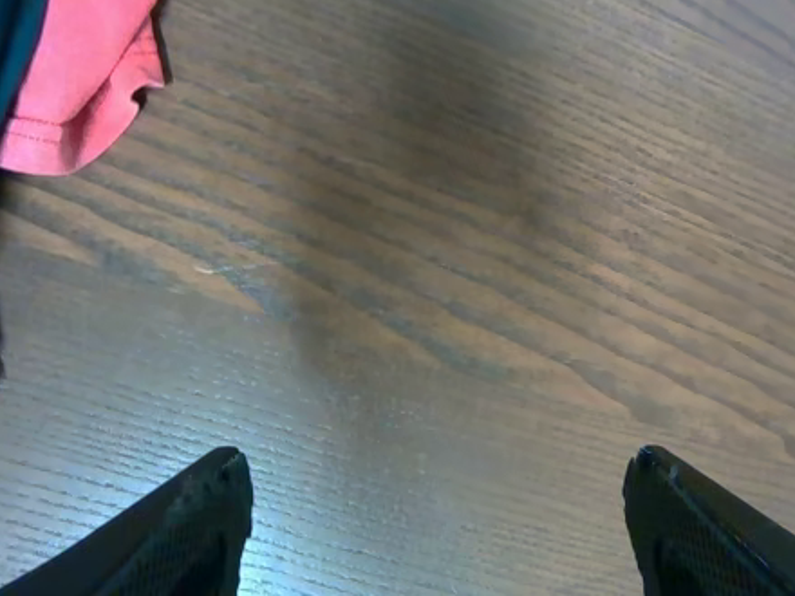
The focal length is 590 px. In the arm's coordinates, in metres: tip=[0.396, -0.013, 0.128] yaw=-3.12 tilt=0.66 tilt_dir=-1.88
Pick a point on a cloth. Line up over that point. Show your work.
Cloth: pixel (98, 56)
Going straight down, the gripper lands at: (351, 413)
Gap right in the image ≈ -0.094 m
Gap up in the image ≈ 0.123 m
Image right, in the arm's axes = (cos(yaw), sin(yaw)) = (cos(-3.12), sin(-3.12)) = (-1.000, -0.022)
Image up, in the arm's axes = (-sin(yaw), cos(yaw)) = (0.022, -1.000)
Move = gap right · image right + gap up · image up = -0.094 · (-1.000, -0.022) + 0.123 · (0.022, -1.000) = (0.097, -0.121) m
Goal = tip + move = (0.396, -0.013) + (0.097, -0.121) = (0.493, -0.134) m
Length of the move = √(0.097² + (-0.121)²) = 0.155 m
Lined up before moving (within 0.02 m)? 0.155 ≥ 0.02, so no
